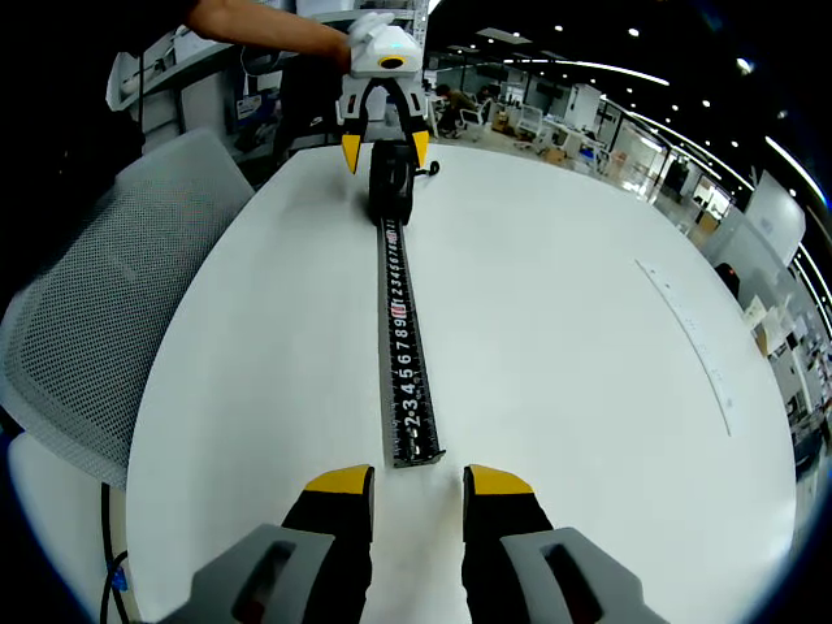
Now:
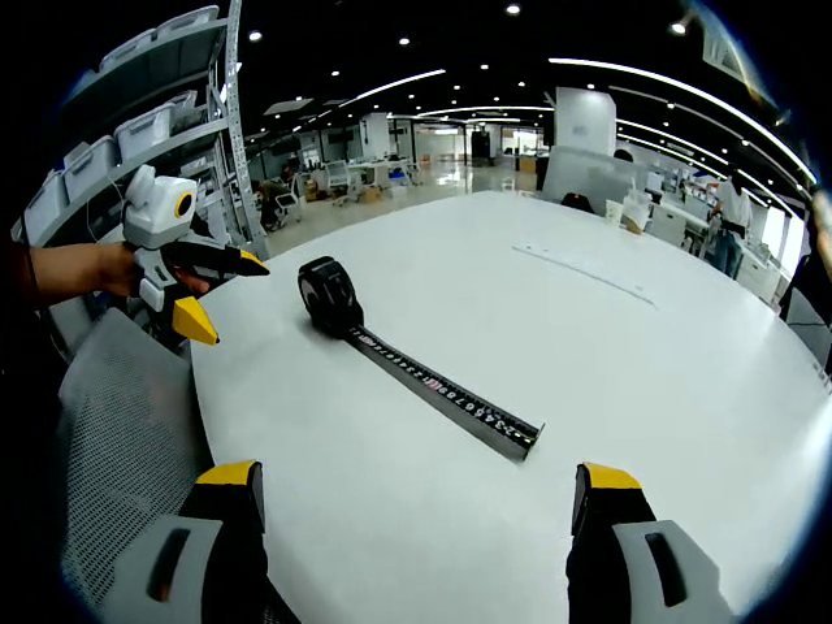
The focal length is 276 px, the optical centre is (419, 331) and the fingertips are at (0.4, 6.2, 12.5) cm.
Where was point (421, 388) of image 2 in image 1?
[385, 306]
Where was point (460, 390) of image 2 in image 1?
[415, 337]
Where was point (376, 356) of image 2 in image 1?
[383, 254]
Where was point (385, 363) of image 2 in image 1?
[383, 264]
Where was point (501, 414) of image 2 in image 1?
[424, 395]
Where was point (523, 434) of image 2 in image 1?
[419, 441]
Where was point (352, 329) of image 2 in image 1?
[390, 220]
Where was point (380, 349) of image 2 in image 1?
[393, 249]
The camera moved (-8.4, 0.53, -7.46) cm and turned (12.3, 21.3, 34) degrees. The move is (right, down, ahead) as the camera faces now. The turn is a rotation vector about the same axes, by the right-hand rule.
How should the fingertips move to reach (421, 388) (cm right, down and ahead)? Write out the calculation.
Same point in image 1: (385, 306)
Lens distortion: small
Without the rotation = (385, 306) rotated by (-12.3, -21.3, -34) degrees = (284, 423)
Shift in x = 284 - 421 = -137 px
Pixels from centre = 284 - 419 = -135 px
Depth = (focal length * move right - pixels from centre * move ahead) / shift = (276 * (-8.4) - (-135) * (-7.46)) / (-137) = (-2318.4 - 1007.1) / (-137) = -3325.5 / (-137) = 24.3 cm
Right of the camera = (x - centre x) * depth / focal length = (421 - 419) * 24.3 / 276 = 0.2 cm
Down from the camera = (y - centre y) * depth / focal length = (388 - 331) * 24.3 / 276 = 5.0 cm
From the fingertips = (right, down, depth) - fingertips = (0.2, 5.0, 24.3) - (0.4, 6.2, 12.5) = (-0.2, -1.2, 11.8) cm
Between the fingers? no
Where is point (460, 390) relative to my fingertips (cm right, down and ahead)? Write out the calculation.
Same point in image 1: (415, 337)
Lens distortion: small
Without the rotation = (415, 337) rotated by (-12.3, -21.3, -34) degrees = (334, 431)
Shift in x = 334 - 460 = -126 px
Pixels from centre = 334 - 419 = -85 px
Depth = (focal length * move right - pixels from centre * move ahead) / shift = (276 * (-8.4) - (-85) * (-7.46)) / (-126) = (-2318.4 - 634.1) / (-126) = -2952.5 / (-126) = 23.4 cm
Right of the camera ≈ 3.6 cm
Down from the camera ≈ 5.1 cm
From the fingertips = (right, down, depth) - fingertips = (3.6, 5.1, 23.4) - (0.4, 6.2, 12.5) = (3.2, -1.1, 10.9) cm
Between the fingers? no
